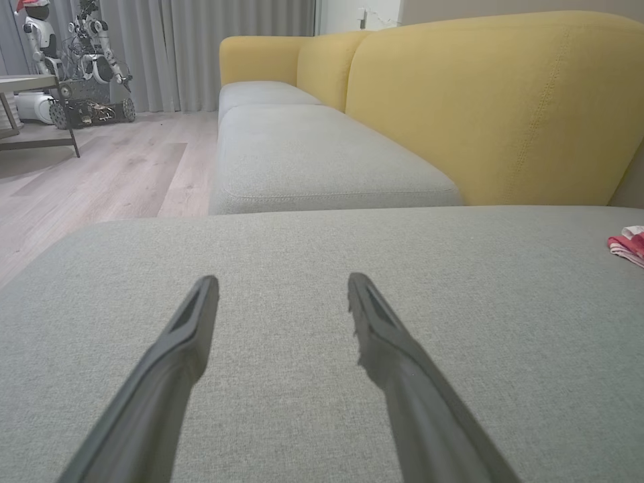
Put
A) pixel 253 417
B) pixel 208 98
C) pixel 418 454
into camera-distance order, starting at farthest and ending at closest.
pixel 208 98
pixel 253 417
pixel 418 454

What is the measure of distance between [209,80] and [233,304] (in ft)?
11.975

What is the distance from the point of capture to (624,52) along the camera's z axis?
63.1cm

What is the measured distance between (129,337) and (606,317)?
1.425ft

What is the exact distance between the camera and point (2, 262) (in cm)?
91.1

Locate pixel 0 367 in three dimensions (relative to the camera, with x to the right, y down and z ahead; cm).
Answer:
(-26.1, 10.3, 22.5)

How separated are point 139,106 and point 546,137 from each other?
3660mm

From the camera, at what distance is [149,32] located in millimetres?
2982

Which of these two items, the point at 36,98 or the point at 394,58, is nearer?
the point at 394,58

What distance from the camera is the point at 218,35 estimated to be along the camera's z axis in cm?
316.9

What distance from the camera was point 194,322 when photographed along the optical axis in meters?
0.080

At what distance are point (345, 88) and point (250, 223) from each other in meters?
1.394

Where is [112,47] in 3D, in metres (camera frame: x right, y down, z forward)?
(-2.003, -1.871, 2.940)

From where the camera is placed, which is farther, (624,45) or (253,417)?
(624,45)

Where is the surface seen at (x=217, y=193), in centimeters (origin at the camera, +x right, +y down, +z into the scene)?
(-22.9, -10.5, 69.7)

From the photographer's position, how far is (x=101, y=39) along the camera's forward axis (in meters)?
2.576

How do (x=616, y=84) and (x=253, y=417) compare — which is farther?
(x=616, y=84)

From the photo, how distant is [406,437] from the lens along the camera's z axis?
0.225ft

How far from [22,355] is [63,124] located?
309.9 centimetres

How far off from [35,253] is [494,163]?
1355 millimetres

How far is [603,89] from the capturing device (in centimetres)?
64.9

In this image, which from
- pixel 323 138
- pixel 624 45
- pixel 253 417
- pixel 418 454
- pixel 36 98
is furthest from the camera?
pixel 36 98

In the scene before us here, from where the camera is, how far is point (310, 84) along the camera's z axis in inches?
87.26
